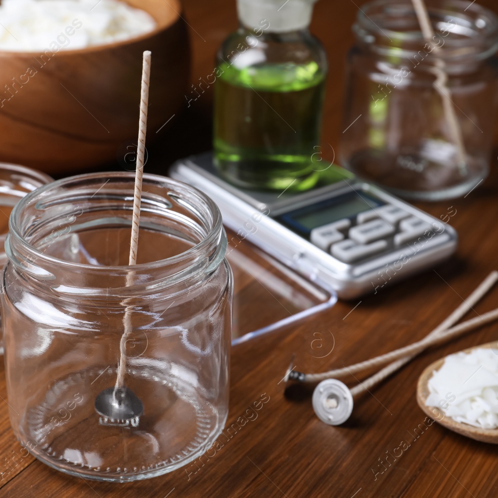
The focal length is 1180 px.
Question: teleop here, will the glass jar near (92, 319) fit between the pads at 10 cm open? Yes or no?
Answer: yes

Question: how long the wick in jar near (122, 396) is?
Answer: The maximum extent of the wick in jar near (122, 396) is roughly 11.7 cm.

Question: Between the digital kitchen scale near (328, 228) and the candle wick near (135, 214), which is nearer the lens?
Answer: Of the digital kitchen scale near (328, 228) and the candle wick near (135, 214), the one nearer the lens is the candle wick.

